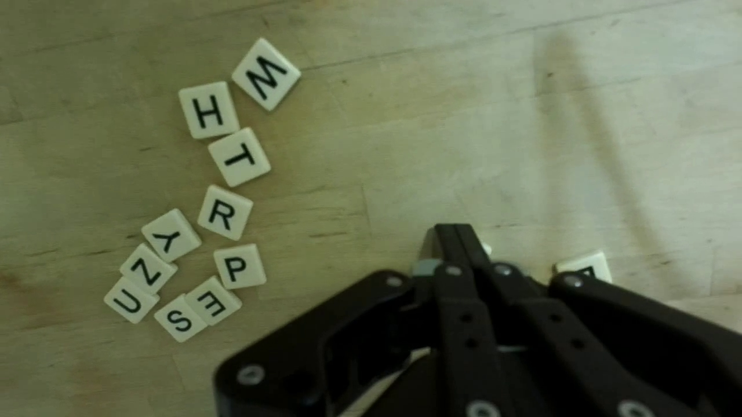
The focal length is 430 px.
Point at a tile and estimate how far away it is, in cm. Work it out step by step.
Pixel: (266, 76)
Opposite edges: (245, 56), (287, 93)
Apparent span = √((287 - 245)² + (93 - 56)²) = 56 px
Actual span ≈ 1.9 cm
Depth = focal length × actual span / apparent span = 430 × 1.9 / 56 = 14.6 cm
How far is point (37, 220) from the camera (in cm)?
18.6
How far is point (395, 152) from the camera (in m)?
0.165
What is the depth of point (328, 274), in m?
0.185
